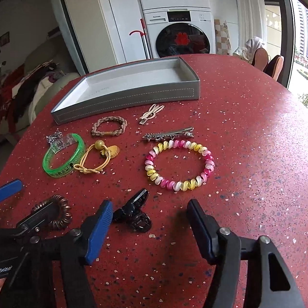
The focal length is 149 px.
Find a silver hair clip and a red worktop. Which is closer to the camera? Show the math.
Silver hair clip: at (169, 136), depth ≈ 17.9 cm
Red worktop: at (262, 150), depth ≈ 14.7 cm
Comparison: 14.7 < 17.9
Closer: red worktop
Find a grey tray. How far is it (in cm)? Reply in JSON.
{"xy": [129, 99], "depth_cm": 23.3}
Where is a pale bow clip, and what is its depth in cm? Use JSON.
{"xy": [151, 113], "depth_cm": 22.5}
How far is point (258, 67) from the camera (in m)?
0.604
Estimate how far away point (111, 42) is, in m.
0.802
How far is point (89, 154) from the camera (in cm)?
19.3
